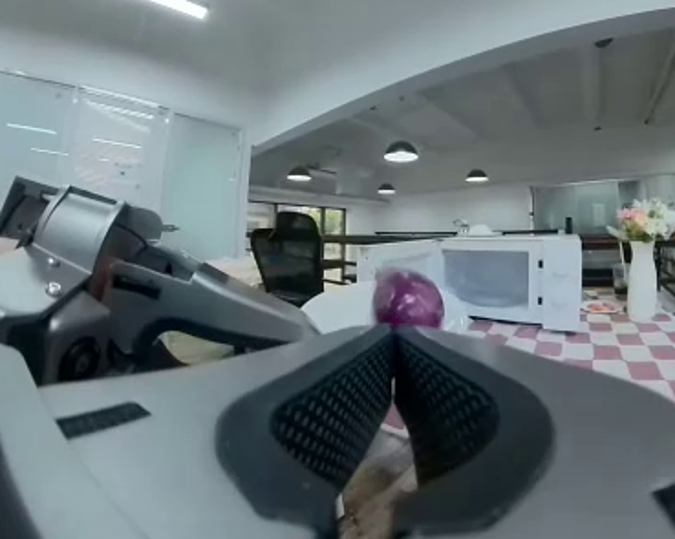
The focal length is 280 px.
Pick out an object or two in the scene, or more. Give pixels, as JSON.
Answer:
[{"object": "eggplant", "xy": [407, 300]}]

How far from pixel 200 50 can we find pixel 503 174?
580.8 cm

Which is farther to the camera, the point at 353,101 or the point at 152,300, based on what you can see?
the point at 353,101

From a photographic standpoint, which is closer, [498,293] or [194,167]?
[498,293]

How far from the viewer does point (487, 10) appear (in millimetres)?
1107

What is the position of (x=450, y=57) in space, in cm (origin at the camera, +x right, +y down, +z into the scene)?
(72.4, -140.8, 138.2)

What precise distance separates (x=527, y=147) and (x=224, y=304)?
608.5cm

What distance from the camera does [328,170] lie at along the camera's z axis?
581.5 cm

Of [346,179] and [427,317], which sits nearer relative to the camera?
[427,317]

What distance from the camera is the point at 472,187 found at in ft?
17.71

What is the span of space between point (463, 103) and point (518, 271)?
13.033 feet

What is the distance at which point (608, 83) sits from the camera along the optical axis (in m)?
1.92

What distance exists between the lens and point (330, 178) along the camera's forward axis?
19.580ft

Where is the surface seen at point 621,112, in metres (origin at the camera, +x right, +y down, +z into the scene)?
(4.310, -2.173, 2.365)

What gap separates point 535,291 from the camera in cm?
67.0

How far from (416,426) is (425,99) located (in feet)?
14.52

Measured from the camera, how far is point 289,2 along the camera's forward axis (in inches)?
86.75

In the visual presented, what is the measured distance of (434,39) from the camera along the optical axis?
1450 millimetres
